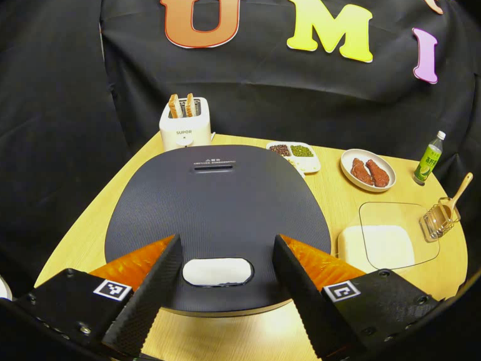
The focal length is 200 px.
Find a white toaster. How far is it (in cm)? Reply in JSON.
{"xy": [184, 122], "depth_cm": 40.5}
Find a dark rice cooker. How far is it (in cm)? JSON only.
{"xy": [211, 207], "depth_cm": 17.8}
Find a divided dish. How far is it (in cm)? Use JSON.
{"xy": [295, 153], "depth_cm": 56.3}
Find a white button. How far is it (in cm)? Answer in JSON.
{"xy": [217, 271], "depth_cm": 12.5}
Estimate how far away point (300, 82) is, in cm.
60.9
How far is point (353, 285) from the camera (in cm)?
6.3
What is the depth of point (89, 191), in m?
0.69
